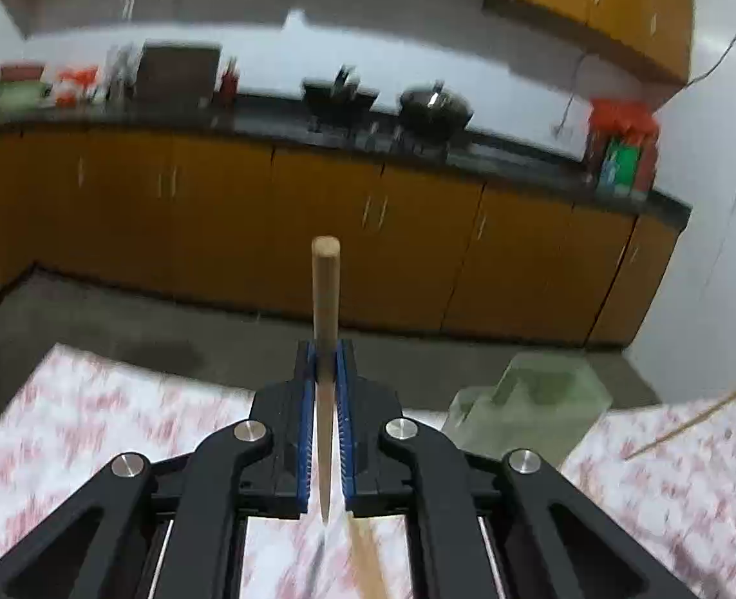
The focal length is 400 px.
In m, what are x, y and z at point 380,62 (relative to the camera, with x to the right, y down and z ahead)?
(0.080, -1.090, 1.612)

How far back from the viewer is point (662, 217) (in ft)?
4.938

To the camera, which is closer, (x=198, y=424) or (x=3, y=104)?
(x=198, y=424)

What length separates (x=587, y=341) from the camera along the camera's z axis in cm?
181.1

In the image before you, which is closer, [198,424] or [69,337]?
[198,424]

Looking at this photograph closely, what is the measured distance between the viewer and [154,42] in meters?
1.441

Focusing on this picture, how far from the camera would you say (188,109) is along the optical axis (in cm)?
144.8

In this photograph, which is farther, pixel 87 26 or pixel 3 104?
pixel 87 26

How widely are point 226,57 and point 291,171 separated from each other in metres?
0.831

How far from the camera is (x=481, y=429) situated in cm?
28.1

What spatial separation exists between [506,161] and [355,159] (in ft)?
2.459

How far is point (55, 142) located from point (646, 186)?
2855 mm

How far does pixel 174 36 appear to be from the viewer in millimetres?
1444

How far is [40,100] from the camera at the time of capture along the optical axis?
1.329m

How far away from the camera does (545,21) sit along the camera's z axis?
1380 millimetres

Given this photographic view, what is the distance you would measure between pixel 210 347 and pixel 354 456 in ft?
4.782

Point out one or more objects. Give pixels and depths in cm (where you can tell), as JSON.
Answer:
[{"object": "chopstick", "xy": [323, 296]}, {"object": "green holder", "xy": [532, 413], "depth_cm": 28.0}]

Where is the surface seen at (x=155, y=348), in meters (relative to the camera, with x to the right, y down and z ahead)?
(-0.775, 0.199, 1.314)
